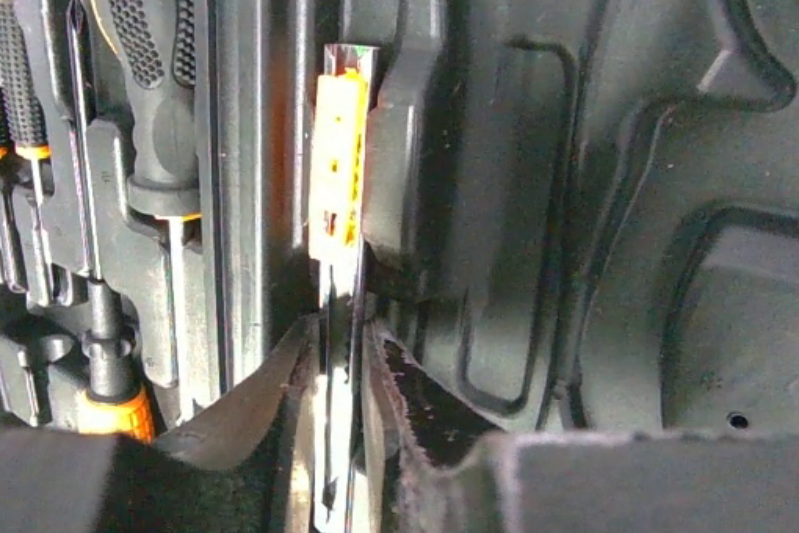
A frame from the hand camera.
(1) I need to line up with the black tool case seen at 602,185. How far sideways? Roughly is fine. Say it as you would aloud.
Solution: right by five centimetres
